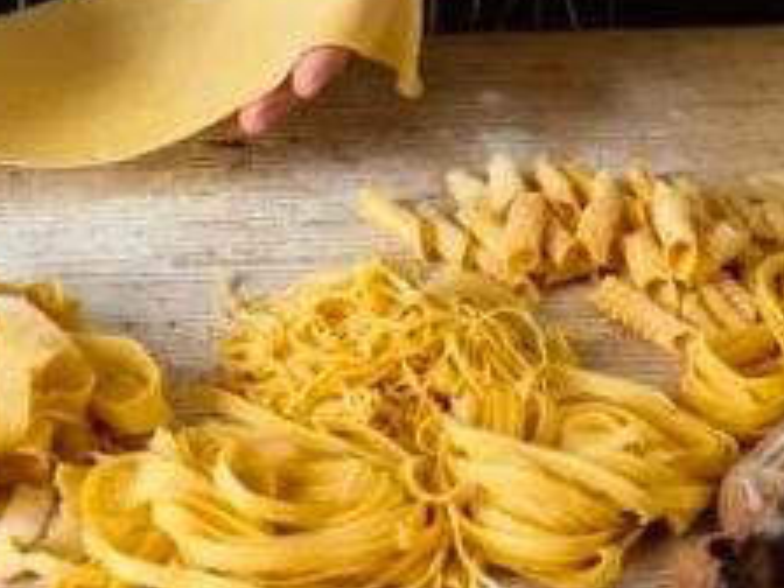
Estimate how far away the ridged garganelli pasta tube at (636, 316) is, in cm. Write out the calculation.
Edges: (594, 285), (686, 345)
Physical size ≈ 3.3 cm
Size in pixels = √((686 − 594)² + (345 − 285)²) = 110 px
Focal length ≈ 3540 px
Distance = focal length × physical size ÷ size in pixels = 3540 × 3.3 ÷ 110 = 106.2 cm
